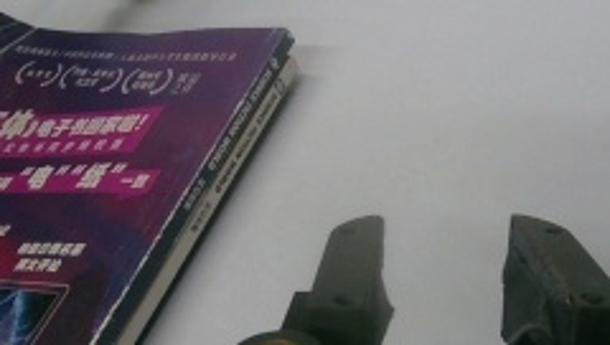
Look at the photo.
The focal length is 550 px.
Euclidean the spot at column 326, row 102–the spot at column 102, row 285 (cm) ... 9.9
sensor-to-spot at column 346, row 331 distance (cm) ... 7.3
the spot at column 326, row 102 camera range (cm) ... 21.2
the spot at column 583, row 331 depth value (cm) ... 6.4
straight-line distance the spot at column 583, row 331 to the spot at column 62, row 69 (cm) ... 27.4
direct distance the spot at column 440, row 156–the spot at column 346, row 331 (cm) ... 10.9
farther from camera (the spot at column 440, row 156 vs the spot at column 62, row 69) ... spot at column 62, row 69
